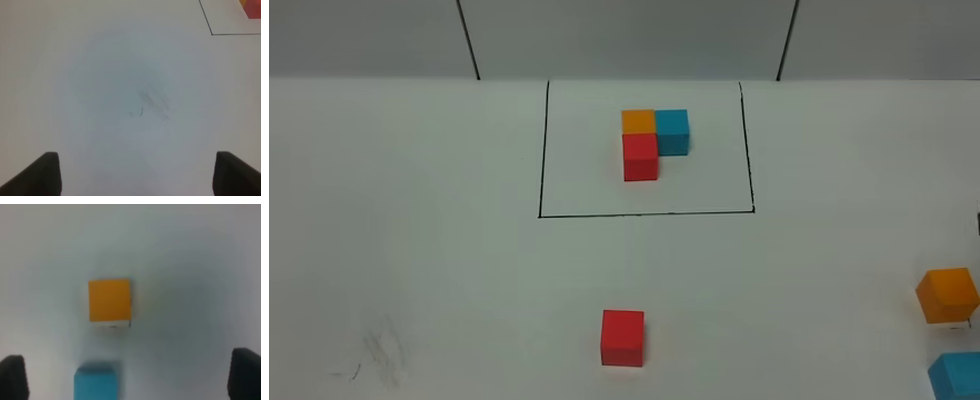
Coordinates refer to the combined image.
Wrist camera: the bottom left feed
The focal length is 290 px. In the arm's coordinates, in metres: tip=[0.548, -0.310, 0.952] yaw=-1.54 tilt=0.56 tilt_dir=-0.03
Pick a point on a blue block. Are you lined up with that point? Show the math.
Blue block: pixel (96, 387)
Going straight down, the gripper lands at: (105, 349)
Gap right in the image ≈ -0.010 m
Gap up in the image ≈ -0.034 m
Image right, in the arm's axes = (cos(yaw), sin(yaw)) = (cos(-1.54), sin(-1.54)) = (0.031, -1.000)
Image up, in the arm's axes = (-sin(yaw), cos(yaw)) = (1.000, 0.031)
Move = gap right × image right + gap up × image up = -0.010 × (0.031, -1.000) + (-0.034) × (1.000, 0.031) = (-0.034, 0.009) m
Target = tip + move = (0.548, -0.310) + (-0.034, 0.009) = (0.514, -0.301) m
Length of the move = √((-0.034)² + 0.009²) = 0.035 m
Lined up (within 0.02 m)? 0.035 ≥ 0.02, so no
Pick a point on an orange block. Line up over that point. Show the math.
Orange block: pixel (109, 300)
Going straight down, the gripper lands at: (105, 349)
Gap right in the image ≈ 0.001 m
Gap up in the image ≈ 0.047 m
Image right, in the arm's axes = (cos(yaw), sin(yaw)) = (cos(-1.54), sin(-1.54)) = (0.031, -1.000)
Image up, in the arm's axes = (-sin(yaw), cos(yaw)) = (1.000, 0.031)
Move = gap right × image right + gap up × image up = 0.001 × (0.031, -1.000) + 0.047 × (1.000, 0.031) = (0.047, 0.000) m
Target = tip + move = (0.548, -0.310) + (0.047, 0.000) = (0.595, -0.310) m
Length of the move = √(0.047² + 0.000²) = 0.047 m
Lined up before moving (within 0.02 m)? 0.047 ≥ 0.02, so no
